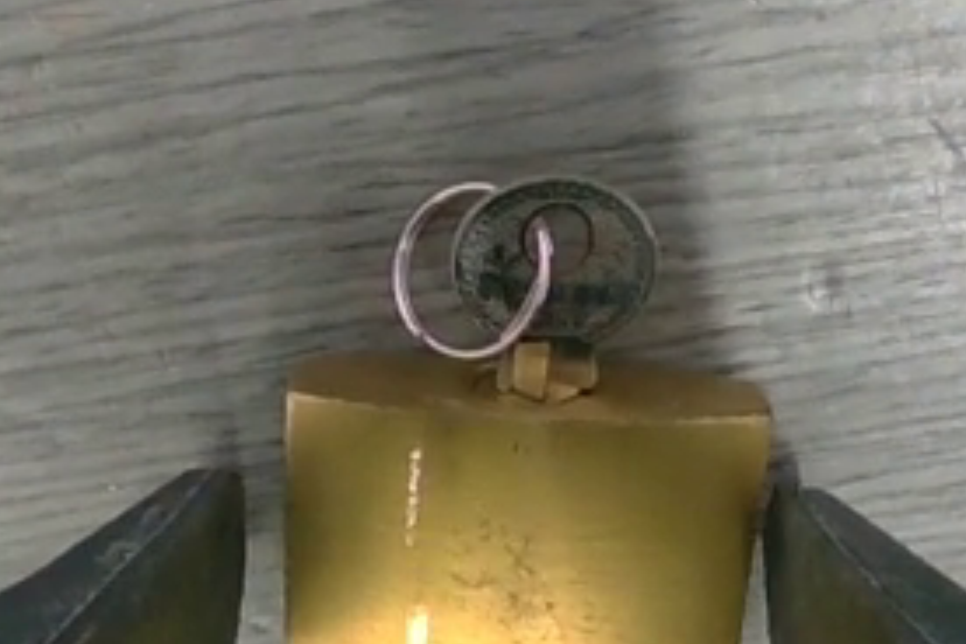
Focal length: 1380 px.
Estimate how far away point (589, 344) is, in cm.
14.3
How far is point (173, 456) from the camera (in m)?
0.150
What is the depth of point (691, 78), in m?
0.136
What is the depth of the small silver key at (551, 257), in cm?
14.1
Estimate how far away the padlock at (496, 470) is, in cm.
13.8
